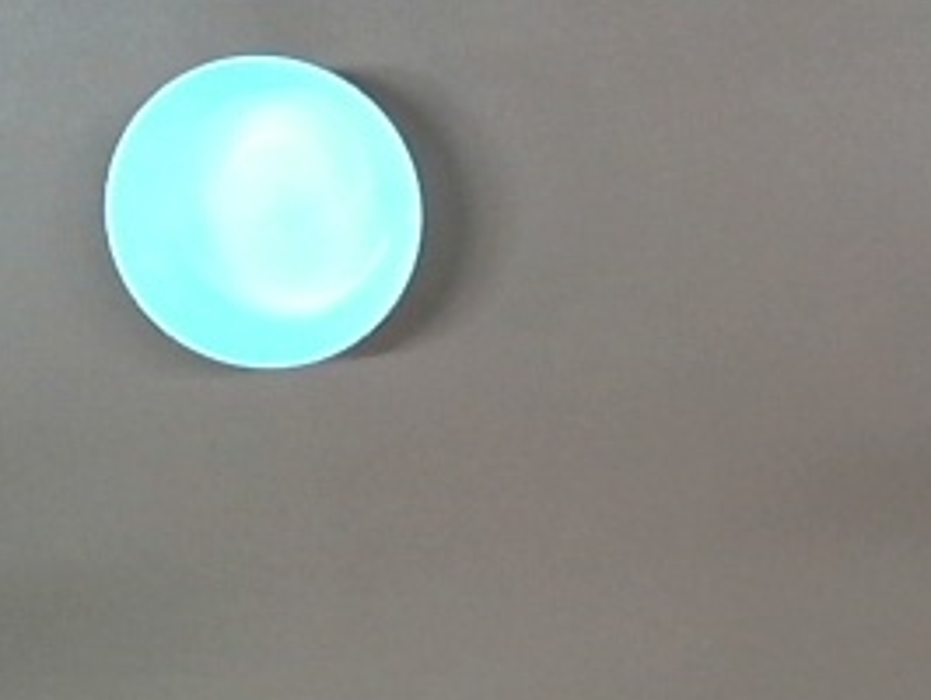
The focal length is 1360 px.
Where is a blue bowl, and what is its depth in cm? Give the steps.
Position in the image: (267, 208)
Edge pixels: (106, 213), (425, 213)
Size in the image = 425 - 106 = 319 px
Physical size ≈ 12.4 cm
Distance from the camera = focal length × physical size / size in the image = 1360 × 12.4 / 319 = 52.9 cm
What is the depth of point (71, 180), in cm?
55.5
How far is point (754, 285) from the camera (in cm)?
56.5
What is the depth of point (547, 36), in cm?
54.9
